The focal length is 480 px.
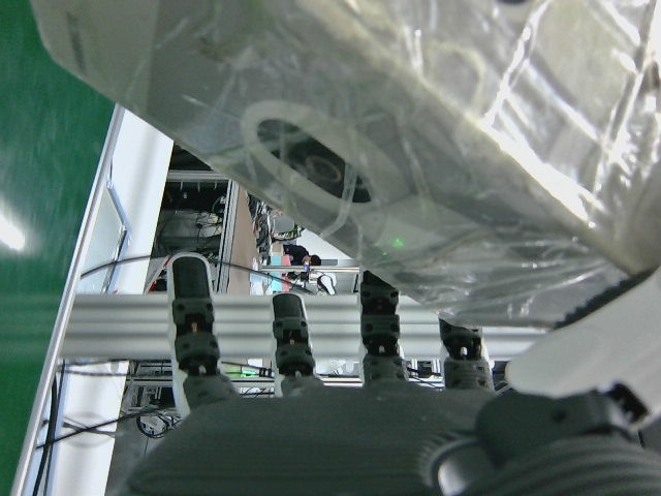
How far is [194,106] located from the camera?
0.355ft

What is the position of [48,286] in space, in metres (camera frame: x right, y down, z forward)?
(-0.190, 0.024, 0.320)

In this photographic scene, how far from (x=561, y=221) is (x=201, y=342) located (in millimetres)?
137

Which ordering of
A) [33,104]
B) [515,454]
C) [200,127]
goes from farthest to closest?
1. [33,104]
2. [200,127]
3. [515,454]

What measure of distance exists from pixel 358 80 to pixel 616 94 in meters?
0.050

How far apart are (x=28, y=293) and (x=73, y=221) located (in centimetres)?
8.0

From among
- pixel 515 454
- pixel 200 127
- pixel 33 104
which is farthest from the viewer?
pixel 33 104

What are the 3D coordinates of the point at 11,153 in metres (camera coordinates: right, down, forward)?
(-0.183, -0.056, 0.273)

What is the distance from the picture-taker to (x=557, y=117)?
91mm

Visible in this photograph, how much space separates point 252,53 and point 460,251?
61mm

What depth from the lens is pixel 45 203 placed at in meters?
0.314

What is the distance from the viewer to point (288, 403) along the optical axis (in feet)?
0.326

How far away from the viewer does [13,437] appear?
0.283 metres

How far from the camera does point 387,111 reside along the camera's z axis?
91mm

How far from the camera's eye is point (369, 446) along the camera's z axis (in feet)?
0.286

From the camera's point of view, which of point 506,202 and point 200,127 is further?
point 200,127

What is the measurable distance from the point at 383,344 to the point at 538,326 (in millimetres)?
98

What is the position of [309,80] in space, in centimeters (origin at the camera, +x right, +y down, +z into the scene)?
(-0.4, -3.4, 9.4)

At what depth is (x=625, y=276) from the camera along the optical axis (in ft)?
0.301

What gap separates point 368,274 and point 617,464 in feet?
0.446

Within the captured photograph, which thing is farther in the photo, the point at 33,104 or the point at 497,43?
the point at 33,104

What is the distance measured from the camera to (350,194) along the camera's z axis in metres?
0.111

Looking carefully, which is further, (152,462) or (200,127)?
(200,127)
